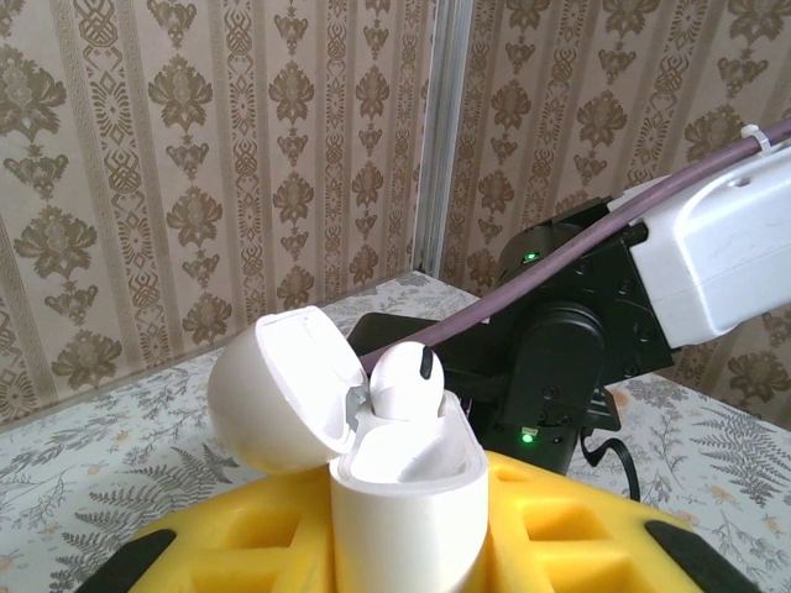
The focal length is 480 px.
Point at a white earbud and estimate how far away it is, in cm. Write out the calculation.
Pixel: (408, 377)
Opposite edges: (371, 381), (443, 381)
Size in pixels = 443 − 371 = 72 px
Physical size ≈ 1.4 cm
Depth = focal length × physical size / size in pixels = 480 × 1.4 / 72 = 9.3 cm
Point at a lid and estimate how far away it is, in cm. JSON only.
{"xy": [287, 379], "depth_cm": 5.6}
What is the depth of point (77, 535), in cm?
36.7
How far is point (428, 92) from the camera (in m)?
0.780
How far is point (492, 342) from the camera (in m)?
0.210
